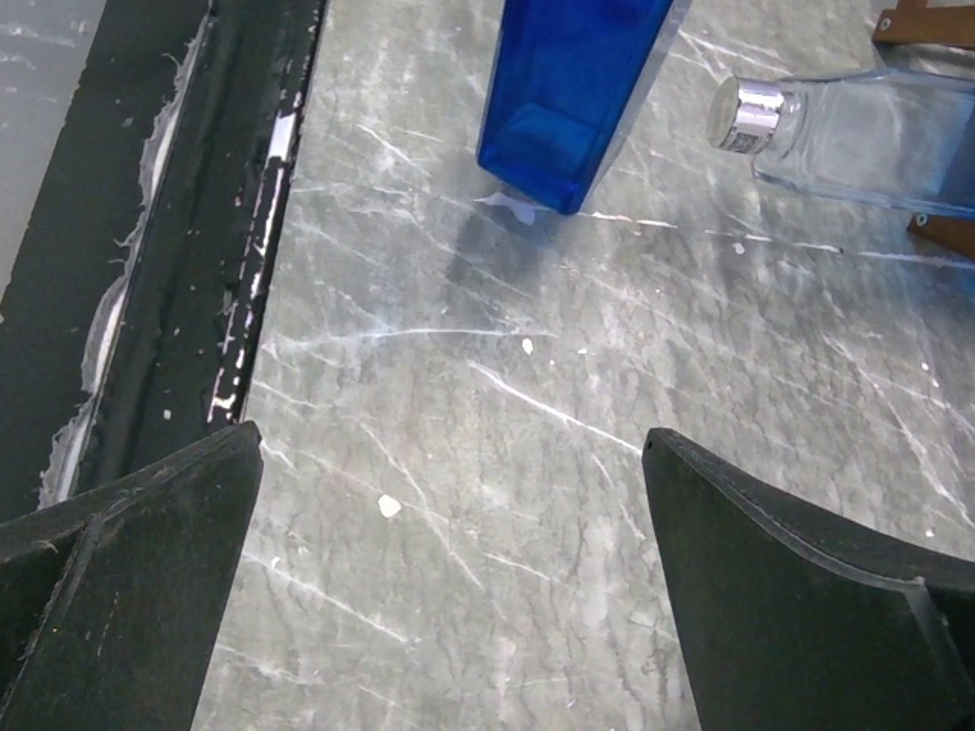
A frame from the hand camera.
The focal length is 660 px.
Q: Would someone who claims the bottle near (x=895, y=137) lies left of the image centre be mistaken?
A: yes
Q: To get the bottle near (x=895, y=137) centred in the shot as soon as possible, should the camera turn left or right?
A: right
